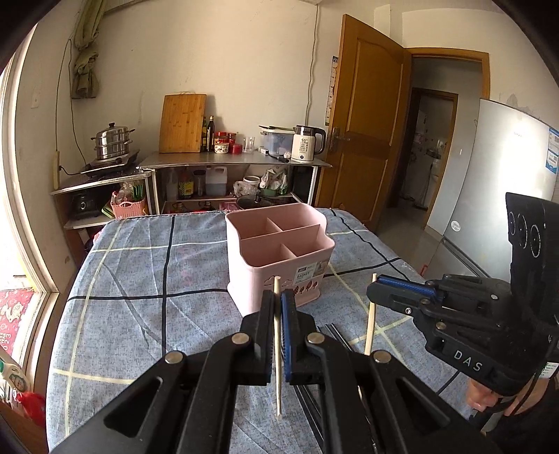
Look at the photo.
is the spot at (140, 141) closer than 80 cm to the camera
nope
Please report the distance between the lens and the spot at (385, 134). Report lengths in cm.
144.3 cm
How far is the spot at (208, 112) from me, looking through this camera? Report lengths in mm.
1283 mm
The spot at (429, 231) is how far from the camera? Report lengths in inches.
94.5 in
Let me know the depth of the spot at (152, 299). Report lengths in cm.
30.4 cm
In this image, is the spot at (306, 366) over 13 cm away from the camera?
nope
